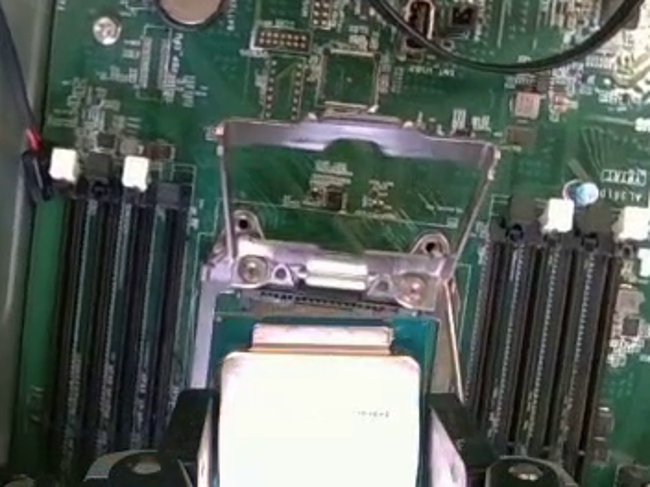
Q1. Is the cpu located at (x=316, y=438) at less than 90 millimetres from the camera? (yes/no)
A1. no

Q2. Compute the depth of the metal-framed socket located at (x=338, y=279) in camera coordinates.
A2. 211 millimetres

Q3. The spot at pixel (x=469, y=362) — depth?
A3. 219 millimetres

